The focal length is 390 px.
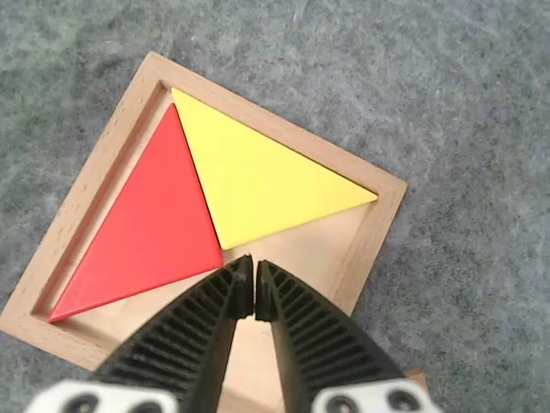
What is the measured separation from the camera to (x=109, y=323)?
152 mm

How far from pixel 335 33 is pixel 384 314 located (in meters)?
0.125

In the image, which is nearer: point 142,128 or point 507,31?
point 142,128

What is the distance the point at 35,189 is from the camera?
156 millimetres

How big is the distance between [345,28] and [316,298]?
0.128m

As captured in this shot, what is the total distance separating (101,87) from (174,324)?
11.3 cm

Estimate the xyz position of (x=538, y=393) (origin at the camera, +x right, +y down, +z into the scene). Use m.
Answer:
(0.119, 0.085, 0.172)

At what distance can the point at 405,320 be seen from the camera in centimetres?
16.9

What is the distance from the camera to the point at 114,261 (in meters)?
0.148

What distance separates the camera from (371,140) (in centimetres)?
17.3

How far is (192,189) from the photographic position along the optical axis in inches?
6.05

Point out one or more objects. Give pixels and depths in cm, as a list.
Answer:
- tray (374,238): 16.3 cm
- red triangle (146,227): 15.0 cm
- yellow triangle (254,181): 15.8 cm

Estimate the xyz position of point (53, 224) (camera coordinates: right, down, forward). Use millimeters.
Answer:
(-82, 8, 148)

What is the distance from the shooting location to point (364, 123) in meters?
0.173

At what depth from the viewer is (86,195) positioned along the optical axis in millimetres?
151

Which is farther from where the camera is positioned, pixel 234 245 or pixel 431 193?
pixel 431 193

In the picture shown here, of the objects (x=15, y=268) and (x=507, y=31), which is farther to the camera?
(x=507, y=31)

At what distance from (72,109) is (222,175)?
67 millimetres
